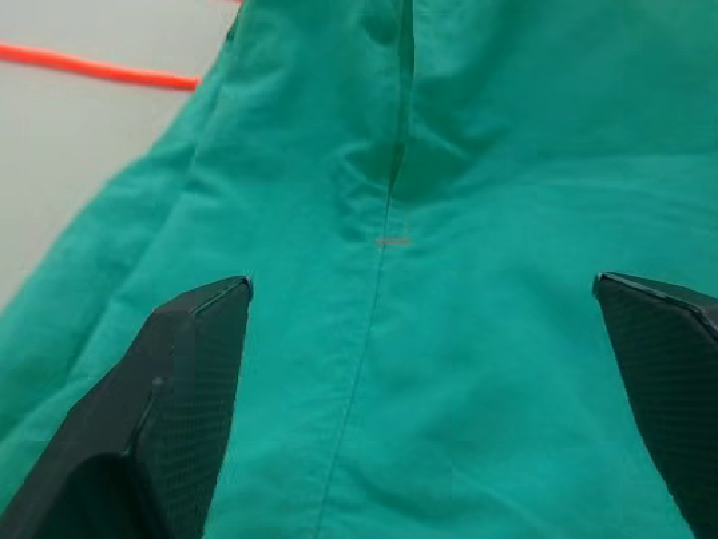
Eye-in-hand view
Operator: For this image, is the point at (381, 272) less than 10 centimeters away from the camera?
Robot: no
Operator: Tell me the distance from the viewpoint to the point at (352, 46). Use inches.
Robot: approximately 8.7 inches
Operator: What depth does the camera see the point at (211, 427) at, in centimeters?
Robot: approximately 8.2 centimeters
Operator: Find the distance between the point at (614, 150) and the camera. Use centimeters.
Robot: approximately 20.8 centimeters
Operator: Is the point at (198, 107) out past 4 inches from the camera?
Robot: yes
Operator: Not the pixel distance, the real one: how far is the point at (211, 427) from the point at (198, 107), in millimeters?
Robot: approximately 167 millimeters
